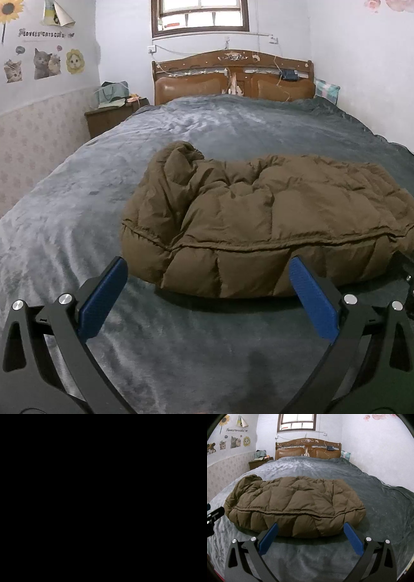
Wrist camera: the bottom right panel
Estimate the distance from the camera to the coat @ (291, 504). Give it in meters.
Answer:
0.185 metres
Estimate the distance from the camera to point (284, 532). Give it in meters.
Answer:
0.178 metres
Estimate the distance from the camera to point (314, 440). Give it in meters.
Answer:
1.637 metres
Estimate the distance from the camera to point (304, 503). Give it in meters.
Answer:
0.192 metres
